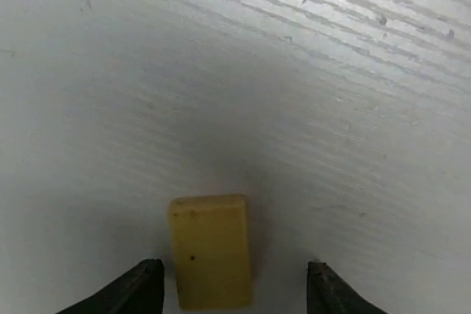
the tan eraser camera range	5.4 in
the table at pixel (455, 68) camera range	5.2 in
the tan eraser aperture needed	0.9 in
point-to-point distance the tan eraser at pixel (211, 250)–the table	3.3 in
